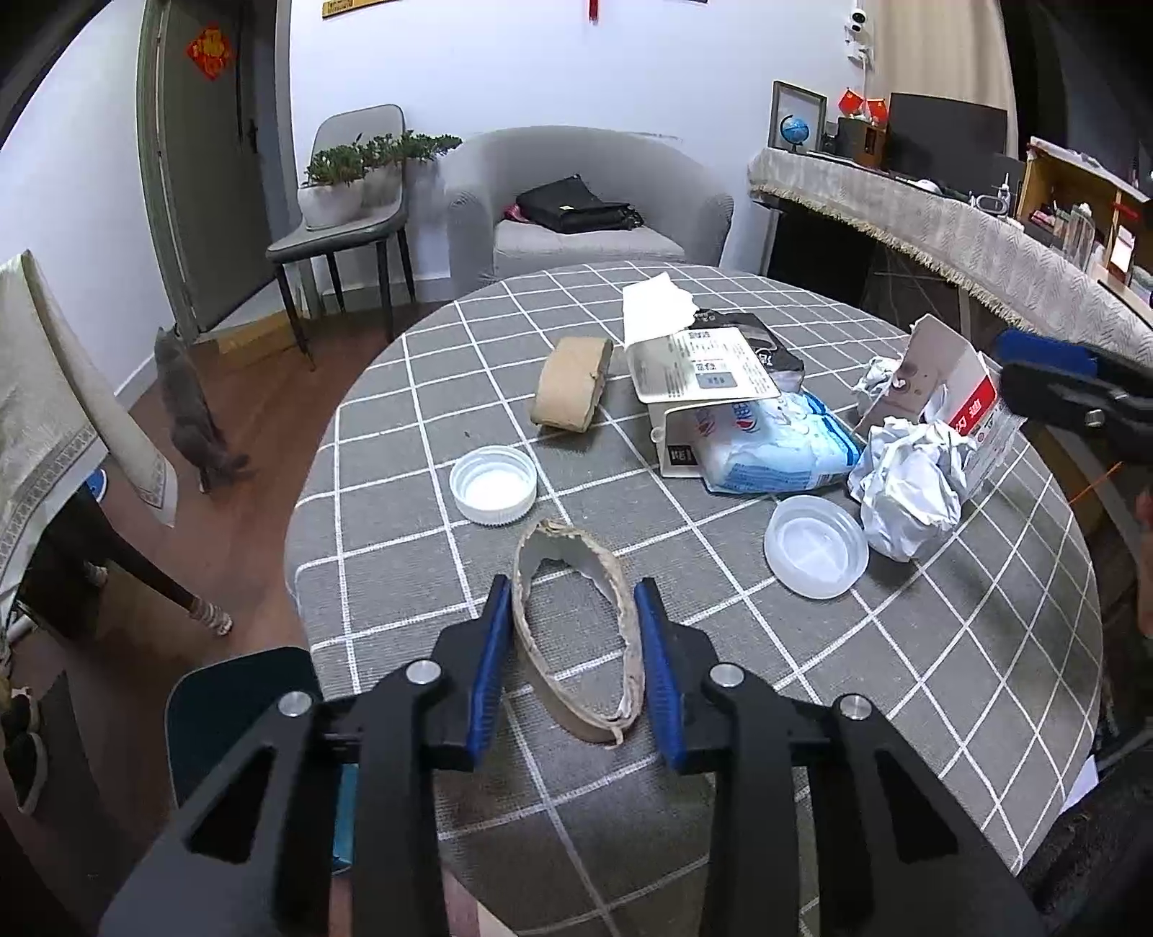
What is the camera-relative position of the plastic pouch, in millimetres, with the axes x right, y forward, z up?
78, 156, 10

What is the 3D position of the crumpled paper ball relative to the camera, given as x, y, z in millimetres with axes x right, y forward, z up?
111, 114, -7

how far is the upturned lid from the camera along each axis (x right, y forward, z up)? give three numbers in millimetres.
-29, 160, -3

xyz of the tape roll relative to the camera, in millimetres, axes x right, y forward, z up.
0, 171, 36

